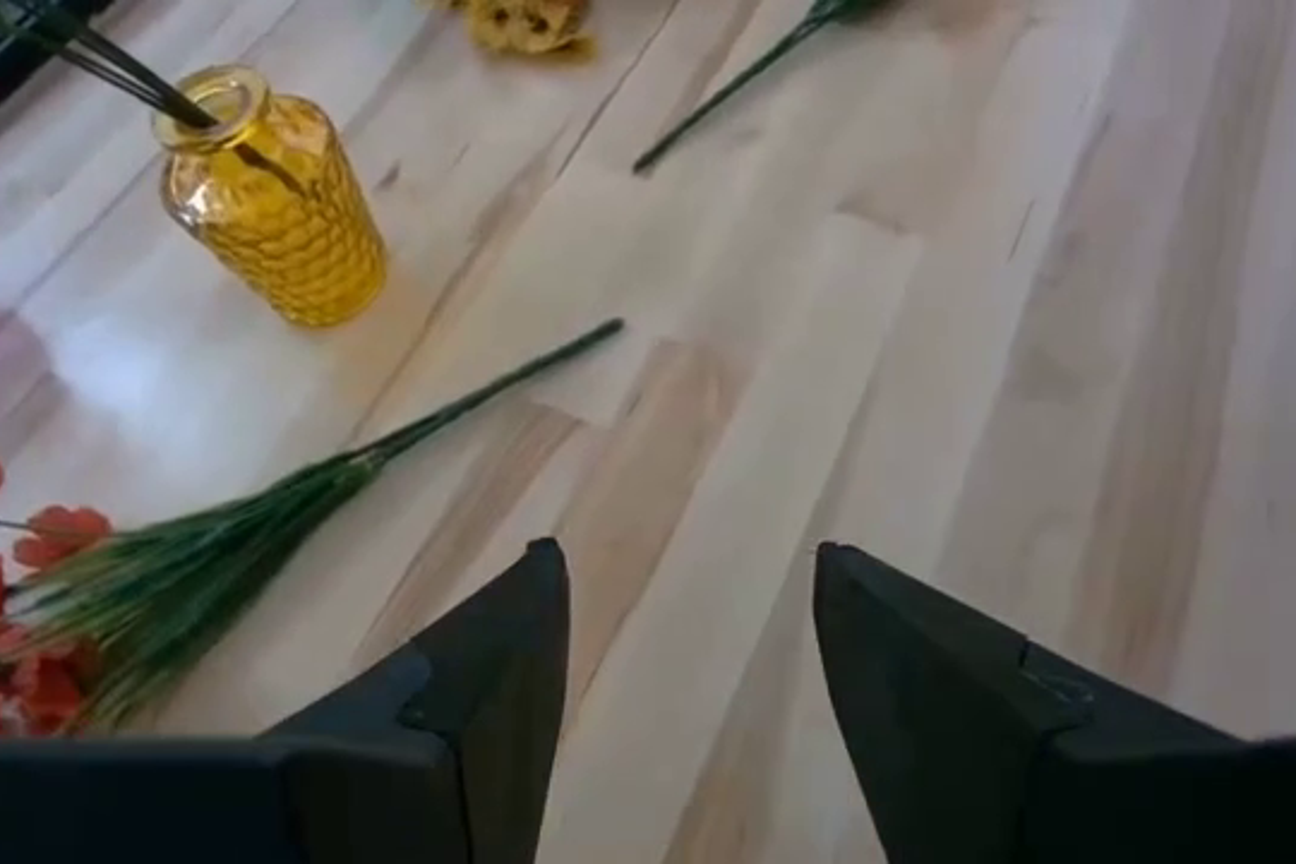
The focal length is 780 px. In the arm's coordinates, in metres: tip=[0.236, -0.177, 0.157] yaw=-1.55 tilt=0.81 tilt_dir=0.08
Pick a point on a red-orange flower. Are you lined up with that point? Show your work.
Red-orange flower: pixel (70, 529)
Spot straight below the gripper: (691, 721)
Offset right in the picture ≈ -0.246 m
Offset up in the picture ≈ 0.074 m
Picture right, in the arm's axes = (cos(yaw), sin(yaw)) = (cos(-1.55), sin(-1.55)) = (0.021, -1.000)
Picture up, in the arm's axes = (-sin(yaw), cos(yaw)) = (1.000, 0.021)
Move = offset right × picture right + offset up × picture up = -0.246 × (0.021, -1.000) + 0.074 × (1.000, 0.021) = (0.069, 0.248) m
New position = tip + move = (0.236, -0.177) + (0.069, 0.248) = (0.305, 0.071) m
Length of the move = √(0.069² + 0.248²) = 0.257 m
Lined up (within 0.02 m)? 0.257 ≥ 0.02, so no
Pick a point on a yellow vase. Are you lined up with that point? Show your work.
Yellow vase: pixel (262, 190)
Spot straight below the gripper: (691, 721)
Offset right in the picture ≈ -0.157 m
Offset up in the picture ≈ 0.186 m
Picture right, in the arm's axes = (cos(yaw), sin(yaw)) = (cos(-1.55), sin(-1.55)) = (0.021, -1.000)
Picture up, in the arm's axes = (-sin(yaw), cos(yaw)) = (1.000, 0.021)
Move = offset right × picture right + offset up × picture up = -0.157 × (0.021, -1.000) + 0.186 × (1.000, 0.021) = (0.183, 0.161) m
New position = tip + move = (0.236, -0.177) + (0.183, 0.161) = (0.419, -0.016) m
Length of the move = √(0.183² + 0.161²) = 0.244 m
Lined up (within 0.02 m)? 0.244 ≥ 0.02, so no
